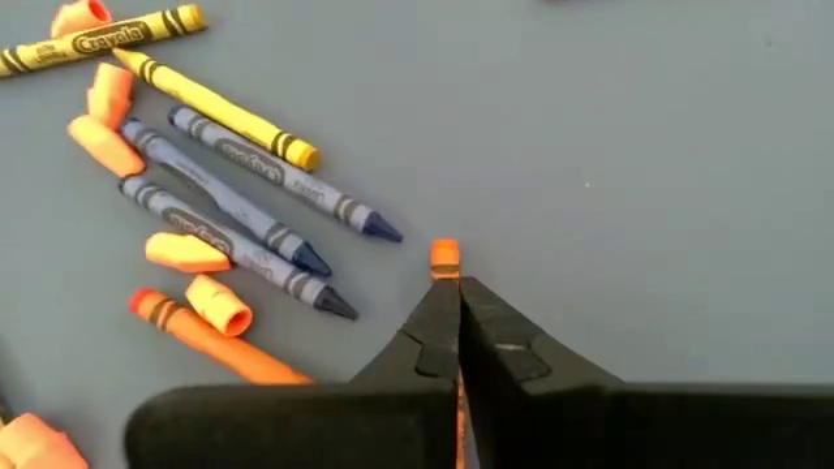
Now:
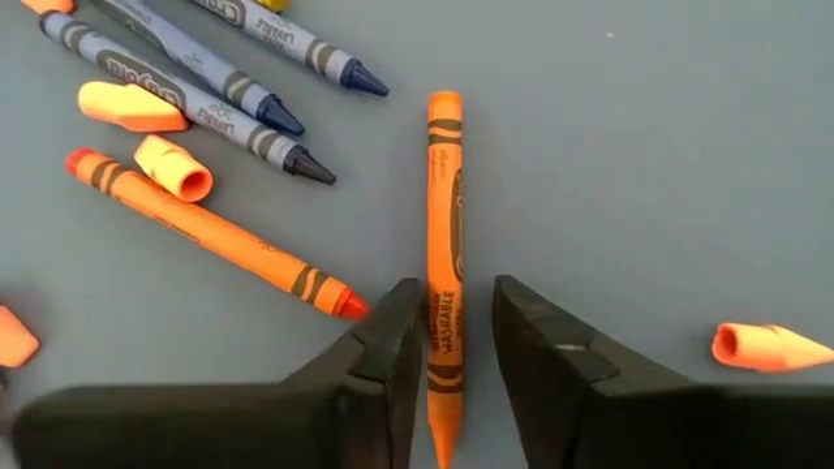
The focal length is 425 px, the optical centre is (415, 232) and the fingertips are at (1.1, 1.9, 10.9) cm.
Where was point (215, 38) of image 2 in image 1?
[259, 194]
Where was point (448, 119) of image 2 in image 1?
[447, 264]
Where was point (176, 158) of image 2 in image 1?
[224, 299]
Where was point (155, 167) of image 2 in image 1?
[206, 307]
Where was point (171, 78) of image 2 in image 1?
[222, 230]
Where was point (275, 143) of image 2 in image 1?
[308, 285]
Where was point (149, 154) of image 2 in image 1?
[200, 295]
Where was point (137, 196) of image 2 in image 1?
[188, 331]
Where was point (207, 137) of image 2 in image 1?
[248, 277]
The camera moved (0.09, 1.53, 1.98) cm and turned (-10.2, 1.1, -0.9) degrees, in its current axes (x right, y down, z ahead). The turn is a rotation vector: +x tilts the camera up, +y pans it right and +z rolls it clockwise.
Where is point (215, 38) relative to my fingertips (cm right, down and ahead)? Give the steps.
Same point in image 1: (259, 194)
Lens distortion: small
Corrected for the turn = (259, 194) rotated by (10.2, -1.1, 0.9) degrees = (246, 112)
Parallax in y = 112 - 38 = 74 px
Pixels from centre = 112 - 232 = -120 px
Depth = (focal length × move down - pixels from centre × move ahead) / parallax = (425 × 1.53 - (-120) × 1.98) / 74 = (650.25 - (-237.6)) / 74 = 887.85 / 74 = 12.0 cm
Right of the camera = (x - centre x) × depth / focal length = (215 - 415) × 12.0 / 425 = -5.6 cm
Down from the camera = (y - centre y) × depth / focal length = (38 - 232) × 12.0 / 425 = -5.5 cm
From the fingertips = (right, down, depth) - fingertips = (-5.6, -5.5, 12.0) - (1.1, 1.9, 10.9) = (-6.7, -7.4, 1.1) cm
Would closing now pinch that exact spot? no
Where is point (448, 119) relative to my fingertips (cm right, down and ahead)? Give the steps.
Same point in image 1: (447, 264)
Lens distortion: small
Corrected for the turn = (447, 264) rotated by (10.2, -1.1, 0.9) degrees = (439, 189)
Parallax in y = 189 - 119 = 70 px
Pixels from centre = 189 - 232 = -43 px
Depth = (focal length × move down - pixels from centre × move ahead) / parallax = (425 × 1.53 - (-43) × 1.98) / 70 = (650.25 - (-85.14)) / 70 = 735.39 / 70 = 10.5 cm
Right of the camera = (x - centre x) × depth / focal length = (448 - 415) × 10.5 / 425 = 0.8 cm
Down from the camera = (y - centre y) × depth / focal length = (119 - 232) × 10.5 / 425 = -2.8 cm
From the fingertips = (right, down, depth) - fingertips = (0.8, -2.8, 10.5) - (1.1, 1.9, 10.9) = (-0.3, -4.7, -0.4) cm
Would closing now pinch that exact spot? no
